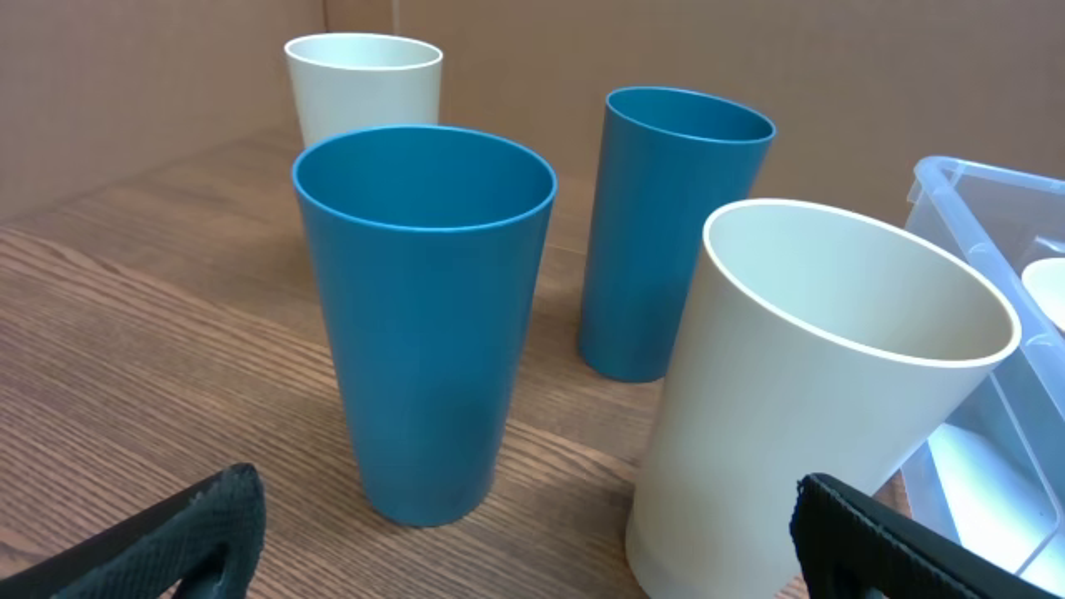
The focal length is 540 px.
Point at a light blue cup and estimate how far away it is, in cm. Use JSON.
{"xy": [426, 197], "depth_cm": 23.8}
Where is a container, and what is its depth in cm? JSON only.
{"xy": [985, 471], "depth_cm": 32.2}
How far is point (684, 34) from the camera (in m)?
0.508
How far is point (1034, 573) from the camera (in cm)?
19.5
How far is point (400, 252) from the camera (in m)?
0.159
